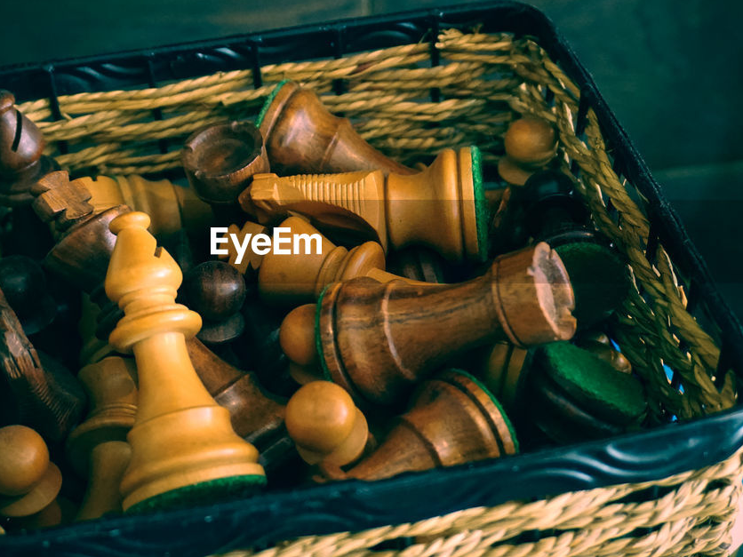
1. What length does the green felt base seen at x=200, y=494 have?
1.3 inches
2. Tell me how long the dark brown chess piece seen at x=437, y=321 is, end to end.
2.6 inches
